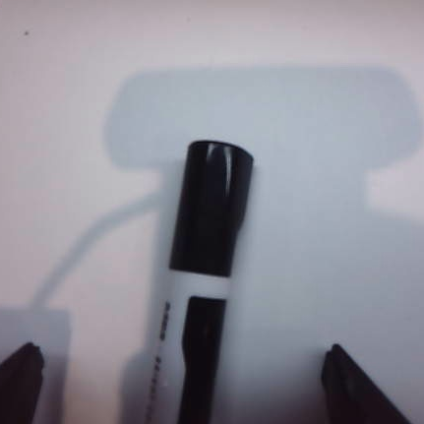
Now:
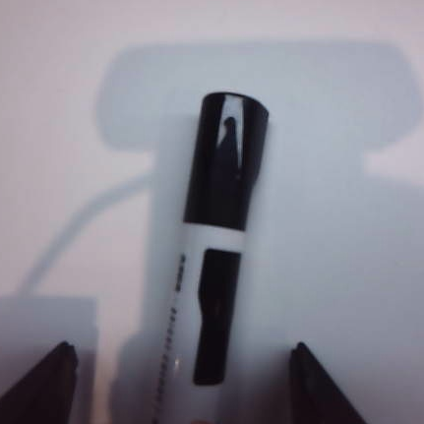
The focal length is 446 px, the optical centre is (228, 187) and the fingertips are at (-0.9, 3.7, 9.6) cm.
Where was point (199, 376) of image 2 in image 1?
[183, 422]
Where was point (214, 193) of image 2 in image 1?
[199, 240]
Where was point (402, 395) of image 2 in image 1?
out of view
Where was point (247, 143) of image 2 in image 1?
[231, 191]
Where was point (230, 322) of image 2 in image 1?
[216, 368]
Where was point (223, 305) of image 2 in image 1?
[208, 353]
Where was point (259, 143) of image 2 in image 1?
[243, 191]
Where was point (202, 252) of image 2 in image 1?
[186, 300]
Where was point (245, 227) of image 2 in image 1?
[230, 273]
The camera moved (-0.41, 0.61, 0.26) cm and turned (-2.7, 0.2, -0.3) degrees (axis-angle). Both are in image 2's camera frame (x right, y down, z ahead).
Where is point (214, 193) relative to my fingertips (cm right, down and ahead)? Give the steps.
Match in image 1: (199, 240)
Lens distortion: small
Corrected for the turn = (199, 240) rotated by (2.7, -0.2, 0.3) degrees = (197, 219)
Disparity in y = 219 - 193 = 26 px
Pixels from centre = 219 - 187 = 32 px
Depth = (focal length * move down - pixels from centre * move ahead) / disparity = (446 * 0.61 - 32 * 0.26) / 26 = (272.06 - 8.32) / 26 = 263.74 / 26 = 10.1 cm
Right of the camera = (x - centre x) * depth / focal length = (214 - 228) * 10.1 / 446 = -0.3 cm
Down from the camera = (y - centre y) * depth / focal length = (193 - 187) * 10.1 / 446 = 0.1 cm
From the fingertips = (right, down, depth) - fingertips = (-0.3, 0.1, 10.1) - (-0.9, 3.7, 9.6) = (0.6, -3.6, 0.5) cm
If I closed now, would that point be between the fingertips? no
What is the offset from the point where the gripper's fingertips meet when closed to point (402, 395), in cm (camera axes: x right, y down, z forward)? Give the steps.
Match in image 1: out of view, so can't triangulate
Depth ≈ 10.8 cm
Right of the camera = (x - centre x) * depth / focal length = (402 - 228) * 10.8 / 446 = 4.2 cm
Down from the camera = (y - centre y) * depth / focal length = (395 - 187) * 10.8 / 446 = 5.0 cm
From the fingertips = (right, down, depth) - fingertips = (4.2, 5.0, 10.8) - (-0.9, 3.7, 9.6) = (5.1, 1.3, 1.2) cm
If I closed now, would that point be between the fingertips? no
